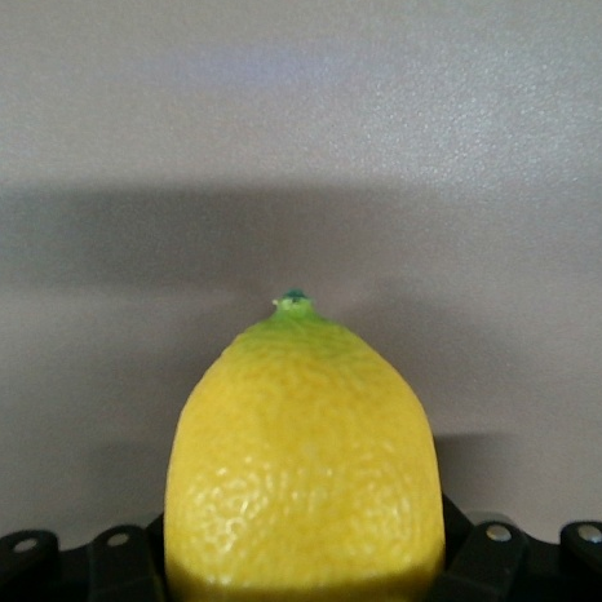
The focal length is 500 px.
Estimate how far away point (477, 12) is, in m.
0.129
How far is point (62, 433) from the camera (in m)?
0.153
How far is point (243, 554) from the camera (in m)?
0.089
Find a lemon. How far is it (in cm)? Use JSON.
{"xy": [305, 495], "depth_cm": 9.1}
